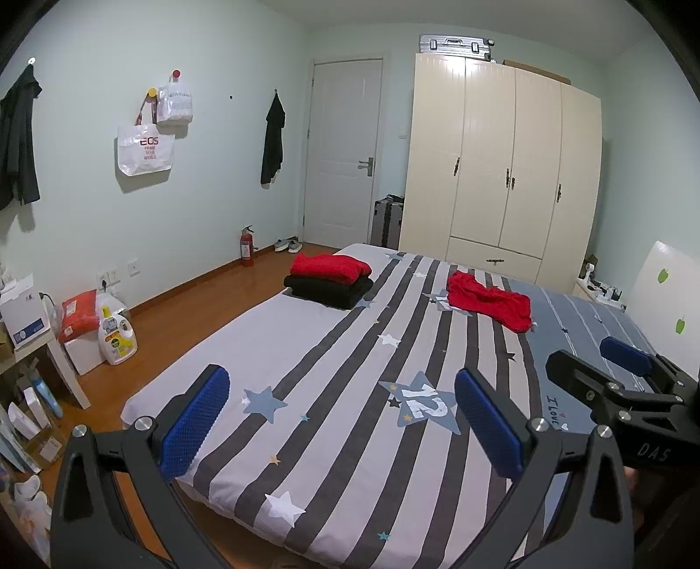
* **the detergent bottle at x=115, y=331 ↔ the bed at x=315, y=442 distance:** 1.25 m.
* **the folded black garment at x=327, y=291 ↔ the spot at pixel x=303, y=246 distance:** 2.16 m.
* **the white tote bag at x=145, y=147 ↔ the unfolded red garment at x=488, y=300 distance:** 2.00 m.
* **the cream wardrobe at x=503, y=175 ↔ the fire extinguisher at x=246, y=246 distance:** 2.21 m.
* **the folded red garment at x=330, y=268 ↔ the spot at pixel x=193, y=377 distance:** 0.55 m.
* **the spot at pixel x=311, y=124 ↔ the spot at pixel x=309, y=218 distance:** 1.09 m.
